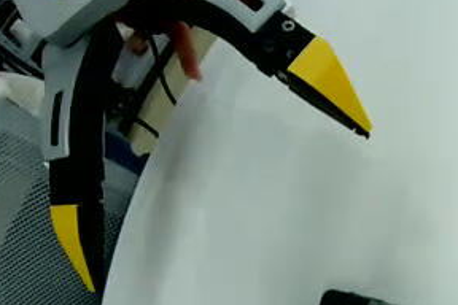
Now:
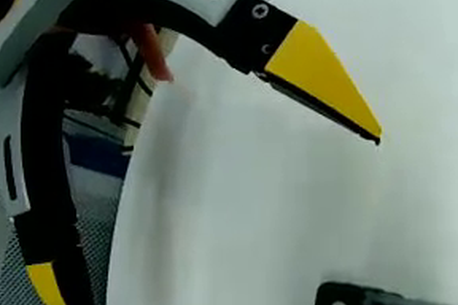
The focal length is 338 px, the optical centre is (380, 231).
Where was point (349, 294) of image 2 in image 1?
[352, 302]
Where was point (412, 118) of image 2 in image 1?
[419, 139]
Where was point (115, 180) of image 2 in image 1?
[131, 174]
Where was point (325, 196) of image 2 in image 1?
[332, 205]
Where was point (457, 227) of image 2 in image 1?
[456, 243]
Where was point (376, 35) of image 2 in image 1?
[390, 61]
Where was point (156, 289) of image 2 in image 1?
[155, 284]
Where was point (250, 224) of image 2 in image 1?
[257, 227]
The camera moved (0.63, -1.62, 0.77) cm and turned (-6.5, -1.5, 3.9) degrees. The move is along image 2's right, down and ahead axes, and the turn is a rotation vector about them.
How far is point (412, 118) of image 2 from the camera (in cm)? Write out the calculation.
In image 1: (419, 139)
Lens distortion: too large to triangulate
Depth by eye ≈ 19.3 cm
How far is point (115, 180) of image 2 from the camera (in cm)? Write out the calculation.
In image 1: (131, 174)
Lens distortion: too large to triangulate
Depth by eye ≈ 21.2 cm
